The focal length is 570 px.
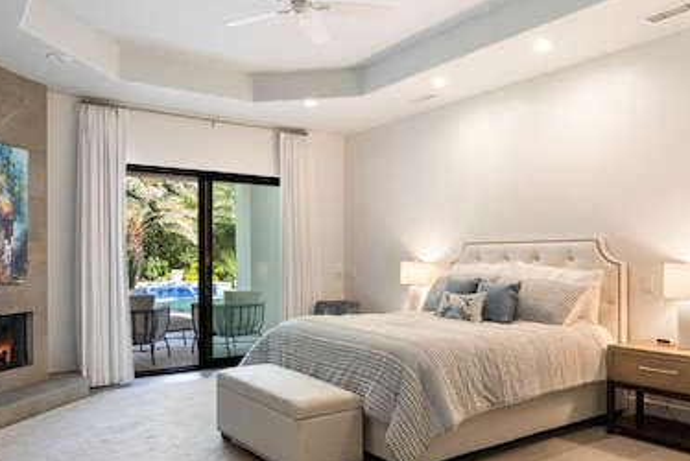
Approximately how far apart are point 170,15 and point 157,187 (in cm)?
233

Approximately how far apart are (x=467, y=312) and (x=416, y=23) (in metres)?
2.36

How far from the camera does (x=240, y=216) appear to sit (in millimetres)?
6968

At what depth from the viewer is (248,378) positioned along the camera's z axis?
3.57 m

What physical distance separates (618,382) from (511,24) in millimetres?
2683

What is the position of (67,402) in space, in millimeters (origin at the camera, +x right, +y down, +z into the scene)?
(-2448, 1539, 5046)

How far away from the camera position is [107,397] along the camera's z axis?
5.25m

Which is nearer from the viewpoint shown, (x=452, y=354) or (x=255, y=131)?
(x=452, y=354)

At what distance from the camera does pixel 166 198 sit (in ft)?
21.2

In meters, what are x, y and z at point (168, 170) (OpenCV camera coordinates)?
(-1.93, -0.64, 6.43)

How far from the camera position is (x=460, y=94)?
226 inches

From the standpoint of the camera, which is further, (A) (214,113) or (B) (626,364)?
(A) (214,113)

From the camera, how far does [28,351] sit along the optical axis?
5.20 m

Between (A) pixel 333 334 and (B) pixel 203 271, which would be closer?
(A) pixel 333 334

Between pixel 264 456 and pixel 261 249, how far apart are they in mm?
3997

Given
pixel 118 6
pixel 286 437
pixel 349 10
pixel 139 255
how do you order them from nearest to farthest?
pixel 286 437 < pixel 349 10 < pixel 118 6 < pixel 139 255

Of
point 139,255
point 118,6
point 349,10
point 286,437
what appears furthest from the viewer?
point 139,255

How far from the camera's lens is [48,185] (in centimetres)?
569

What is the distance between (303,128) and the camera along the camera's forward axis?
7257 millimetres

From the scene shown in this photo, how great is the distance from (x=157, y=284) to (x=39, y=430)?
7.60ft

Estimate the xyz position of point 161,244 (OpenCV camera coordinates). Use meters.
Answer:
(-2.02, 0.17, 6.41)

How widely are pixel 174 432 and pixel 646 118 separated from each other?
13.8 ft

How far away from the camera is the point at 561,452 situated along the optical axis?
3506 millimetres
